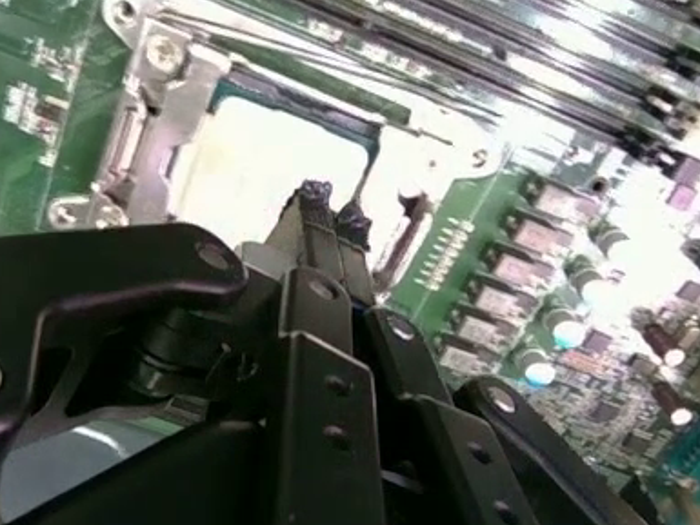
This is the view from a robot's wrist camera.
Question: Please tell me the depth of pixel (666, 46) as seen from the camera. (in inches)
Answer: 6.9 inches.

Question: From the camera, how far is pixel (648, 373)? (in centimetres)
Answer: Estimated at 22.3 centimetres.

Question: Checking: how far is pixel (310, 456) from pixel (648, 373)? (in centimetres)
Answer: About 17.3 centimetres, straight-line.

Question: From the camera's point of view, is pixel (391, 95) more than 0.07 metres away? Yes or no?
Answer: Yes.

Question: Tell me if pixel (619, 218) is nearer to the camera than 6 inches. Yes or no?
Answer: No.

